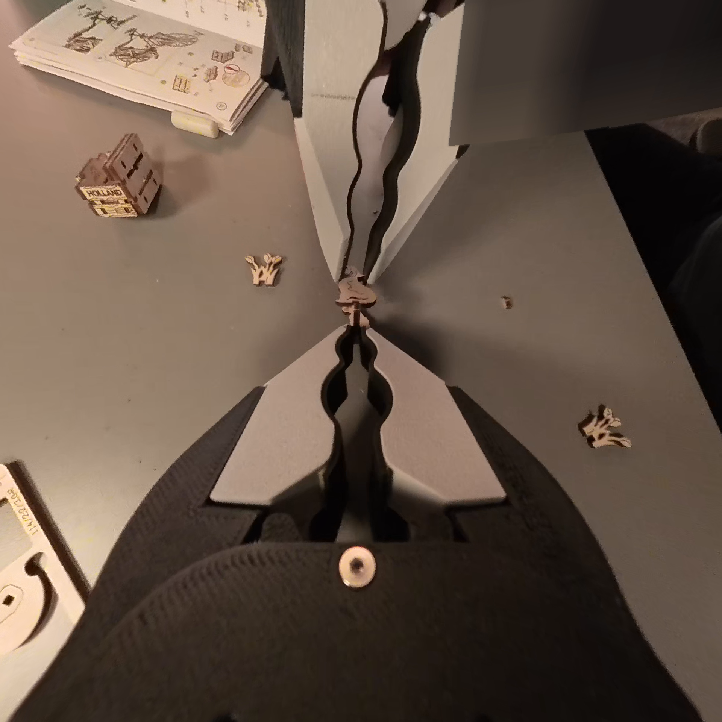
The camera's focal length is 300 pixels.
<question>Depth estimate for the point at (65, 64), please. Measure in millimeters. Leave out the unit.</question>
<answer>201</answer>
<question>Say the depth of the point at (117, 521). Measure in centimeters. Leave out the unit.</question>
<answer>12.8</answer>
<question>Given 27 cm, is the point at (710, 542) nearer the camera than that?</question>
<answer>yes</answer>
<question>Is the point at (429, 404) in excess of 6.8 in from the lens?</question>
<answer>no</answer>
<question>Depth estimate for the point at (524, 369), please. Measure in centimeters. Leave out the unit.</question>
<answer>15.9</answer>
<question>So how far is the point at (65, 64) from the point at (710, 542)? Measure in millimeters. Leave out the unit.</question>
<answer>454</answer>
